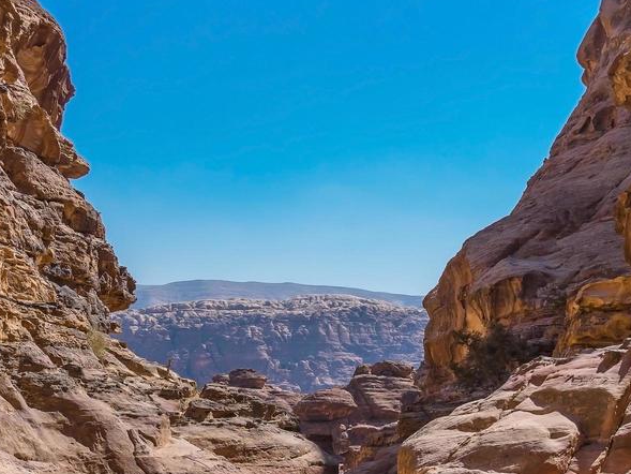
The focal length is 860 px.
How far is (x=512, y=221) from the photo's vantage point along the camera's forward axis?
101 ft

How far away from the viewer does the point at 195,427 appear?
18535 mm

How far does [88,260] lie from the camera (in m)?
25.3

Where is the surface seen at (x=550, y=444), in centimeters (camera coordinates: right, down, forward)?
(303, 270, 1110)

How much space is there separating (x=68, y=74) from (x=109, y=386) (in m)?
19.2

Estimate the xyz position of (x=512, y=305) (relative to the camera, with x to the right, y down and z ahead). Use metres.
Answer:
(6.00, 2.14, 26.61)

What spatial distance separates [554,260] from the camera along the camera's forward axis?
27.2m

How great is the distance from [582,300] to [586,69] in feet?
85.0

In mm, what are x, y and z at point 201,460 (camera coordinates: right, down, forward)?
(-2202, 4328, 16273)

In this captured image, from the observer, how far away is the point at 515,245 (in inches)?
1164

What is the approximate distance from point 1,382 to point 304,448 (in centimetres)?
782

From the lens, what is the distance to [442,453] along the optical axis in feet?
38.4

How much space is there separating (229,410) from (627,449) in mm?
10988

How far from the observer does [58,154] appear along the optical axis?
28.2 m

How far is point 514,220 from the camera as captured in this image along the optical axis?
30.9 meters

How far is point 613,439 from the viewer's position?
439 inches
